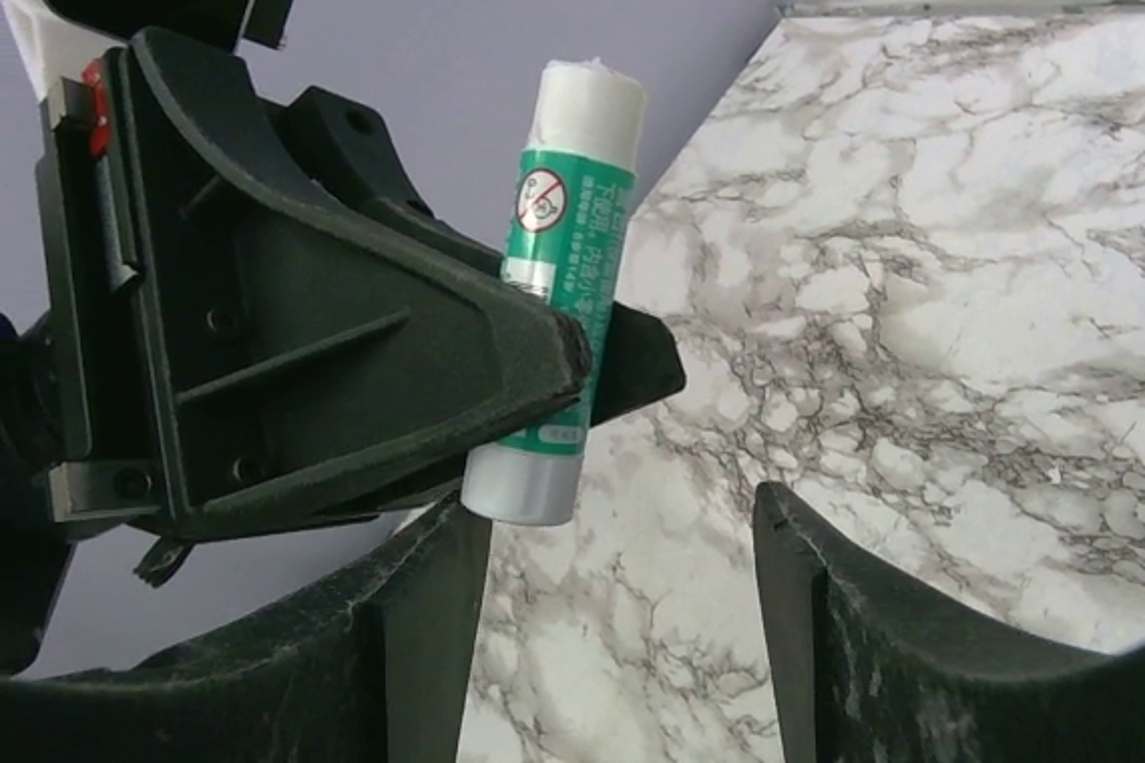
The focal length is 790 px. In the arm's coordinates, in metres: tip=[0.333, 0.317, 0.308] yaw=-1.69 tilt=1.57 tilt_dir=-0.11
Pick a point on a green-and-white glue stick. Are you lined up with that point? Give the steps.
Green-and-white glue stick: at (565, 251)
Where the gripper would land if lowered straight down: (618, 502)
Gap right in the picture ≈ 0.021 m (measured parallel to the ground, though from here the point appears left of the landing spot)
Gap up in the picture ≈ 0.017 m
Picture right, in the arm's axes = (cos(yaw), sin(yaw)) = (cos(-1.69), sin(-1.69)) = (-0.119, -0.993)
Picture up, in the arm's axes = (-sin(yaw), cos(yaw)) = (0.993, -0.119)
Move = gap right × picture right + gap up × picture up = 0.021 × (-0.119, -0.993) + 0.017 × (0.993, -0.119) = (0.014, -0.023) m
New position = tip + move = (0.333, 0.317) + (0.014, -0.023) = (0.347, 0.294) m
Distance to move = √(0.014² + (-0.023)²) = 0.027 m
Lined up (within 0.02 m)? 0.027 ≥ 0.02, so no
